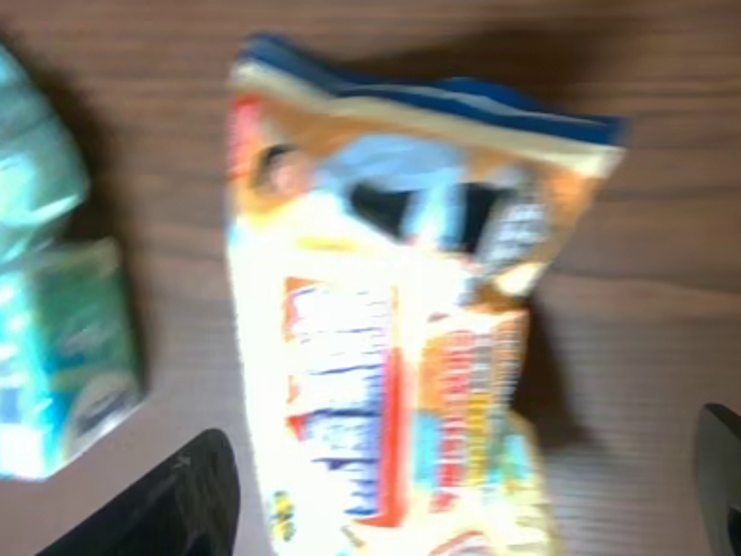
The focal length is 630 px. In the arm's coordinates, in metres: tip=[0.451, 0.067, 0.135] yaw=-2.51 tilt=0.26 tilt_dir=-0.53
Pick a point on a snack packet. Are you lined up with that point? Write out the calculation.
Snack packet: pixel (410, 185)
Spot straight below the gripper: (479, 306)
Error right in the image ≈ -0.020 m
Error up in the image ≈ 0.034 m
Image right, in the arm's axes = (cos(yaw), sin(yaw)) = (cos(-2.51), sin(-2.51)) = (-0.807, -0.590)
Image up, in the arm's axes = (-sin(yaw), cos(yaw)) = (0.590, -0.807)
Move = error right · image right + error up · image up = -0.020 · (-0.807, -0.590) + 0.034 · (0.590, -0.807) = (0.036, -0.016) m
Goal = tip + move = (0.451, 0.067) + (0.036, -0.016) = (0.487, 0.051) m
Distance to move = √(0.036² + (-0.016)²) = 0.039 m
Lined up (within 0.02 m)? 0.039 ≥ 0.02, so no
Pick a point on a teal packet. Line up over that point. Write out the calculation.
Teal packet: pixel (56, 381)
Spot straight below the gripper: (479, 306)
Error right in the image ≈ -0.149 m
Error up in the image ≈ -0.037 m
Image right, in the arm's axes = (cos(yaw), sin(yaw)) = (cos(-2.51), sin(-2.51)) = (-0.807, -0.590)
Image up, in the arm's axes = (-sin(yaw), cos(yaw)) = (0.590, -0.807)
Move = error right · image right + error up · image up = -0.149 · (-0.807, -0.590) + (-0.037) · (0.590, -0.807) = (0.098, 0.118) m
Goal = tip + move = (0.451, 0.067) + (0.098, 0.118) = (0.549, 0.185) m
Distance to move = √(0.098² + 0.118²) = 0.153 m
Lined up before moving (within 0.02 m)? 0.153 ≥ 0.02, so no
